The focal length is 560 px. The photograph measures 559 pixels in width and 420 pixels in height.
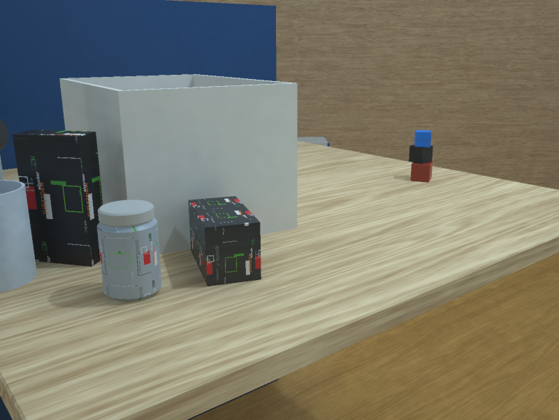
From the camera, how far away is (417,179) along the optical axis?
1164 mm

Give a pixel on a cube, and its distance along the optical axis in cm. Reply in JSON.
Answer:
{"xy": [420, 154], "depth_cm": 115.0}

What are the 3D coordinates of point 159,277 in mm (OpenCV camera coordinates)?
(-137, 77, 636)

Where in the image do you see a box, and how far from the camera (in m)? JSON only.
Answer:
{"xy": [225, 240], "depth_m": 0.649}

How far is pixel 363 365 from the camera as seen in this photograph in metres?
2.127

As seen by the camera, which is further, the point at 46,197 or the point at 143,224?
the point at 46,197

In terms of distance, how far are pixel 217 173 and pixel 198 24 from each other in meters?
0.899

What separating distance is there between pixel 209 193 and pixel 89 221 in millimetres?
164

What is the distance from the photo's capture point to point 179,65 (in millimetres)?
1531

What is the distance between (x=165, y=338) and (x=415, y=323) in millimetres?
2069

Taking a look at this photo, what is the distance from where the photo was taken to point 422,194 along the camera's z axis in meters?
1.065

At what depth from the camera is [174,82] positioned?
1096 millimetres

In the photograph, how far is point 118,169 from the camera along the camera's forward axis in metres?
0.736

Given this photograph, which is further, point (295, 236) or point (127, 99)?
point (295, 236)

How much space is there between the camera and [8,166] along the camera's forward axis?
1317mm

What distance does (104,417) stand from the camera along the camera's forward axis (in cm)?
42.5

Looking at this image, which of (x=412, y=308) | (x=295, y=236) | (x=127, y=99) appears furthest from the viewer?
(x=295, y=236)

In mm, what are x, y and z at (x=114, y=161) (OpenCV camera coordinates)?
(-220, -65, 745)

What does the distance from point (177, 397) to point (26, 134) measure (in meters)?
0.412
